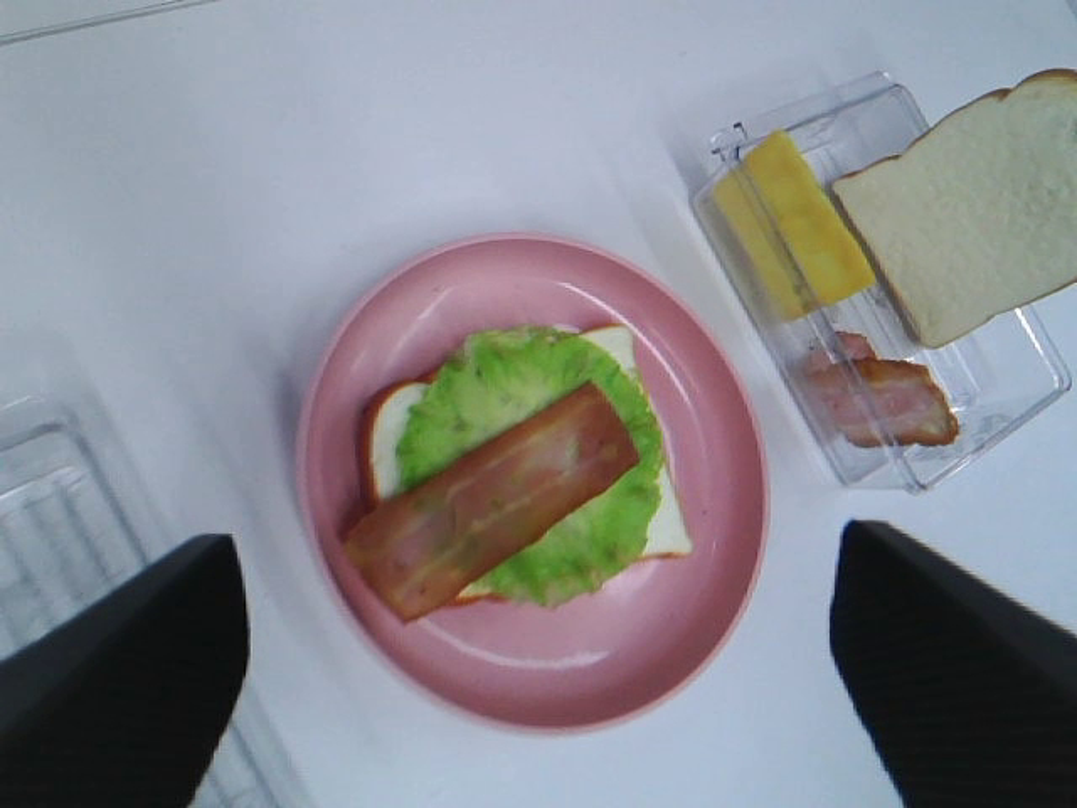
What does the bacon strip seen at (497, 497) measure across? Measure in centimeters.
approx. 4cm
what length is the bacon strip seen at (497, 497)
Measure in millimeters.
approx. 123mm
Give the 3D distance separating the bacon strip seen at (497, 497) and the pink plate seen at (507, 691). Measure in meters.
approx. 0.08m
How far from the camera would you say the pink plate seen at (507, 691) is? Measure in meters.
approx. 0.34m
